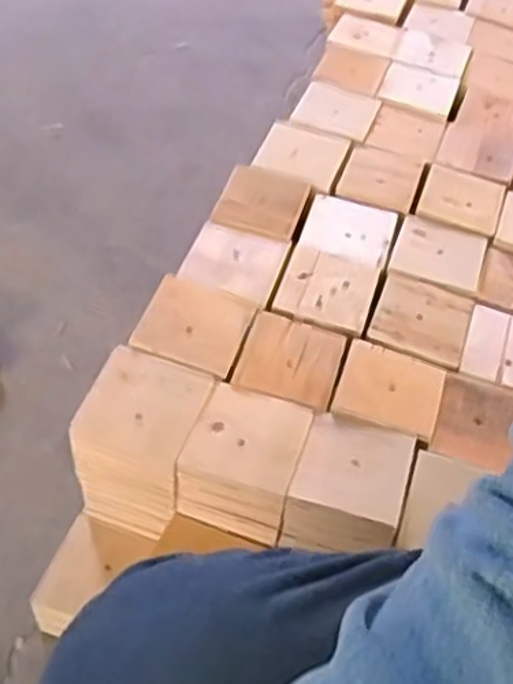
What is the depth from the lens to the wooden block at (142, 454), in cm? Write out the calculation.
Opposite edges: (160, 357), (103, 521)
Real span parallel to the image plane ≈ 15.7 cm
Span in the image = √((160 − 103)² + (521 − 357)²) = 174 px
Focal length ≈ 820 px
Depth = focal length × real span ÷ span in the image = 820 × 15.7 ÷ 174 = 74.0 cm
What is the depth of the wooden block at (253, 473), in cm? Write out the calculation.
Opposite edges: (260, 393), (219, 528)
Real span parallel to the image plane ≈ 12.3 cm
Span in the image = √((260 − 219)² + (528 − 393)²) = 141 px
Depth = focal length × real span ÷ span in the image = 820 × 12.3 ÷ 141 = 71.5 cm
